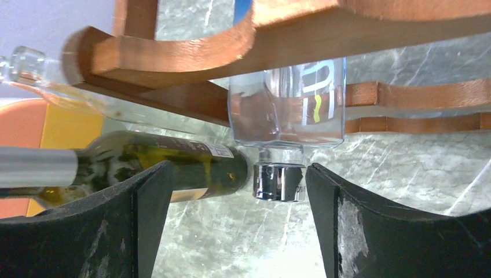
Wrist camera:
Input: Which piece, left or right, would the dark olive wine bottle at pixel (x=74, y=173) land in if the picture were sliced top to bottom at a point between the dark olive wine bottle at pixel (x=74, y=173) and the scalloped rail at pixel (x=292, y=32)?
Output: left
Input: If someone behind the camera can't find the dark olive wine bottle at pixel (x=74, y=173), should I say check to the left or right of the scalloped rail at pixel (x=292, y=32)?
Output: left
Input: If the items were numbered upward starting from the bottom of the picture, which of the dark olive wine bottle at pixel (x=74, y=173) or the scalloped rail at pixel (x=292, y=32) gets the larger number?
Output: the scalloped rail
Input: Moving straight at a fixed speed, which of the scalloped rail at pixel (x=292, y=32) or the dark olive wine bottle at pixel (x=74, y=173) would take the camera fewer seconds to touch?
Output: the scalloped rail
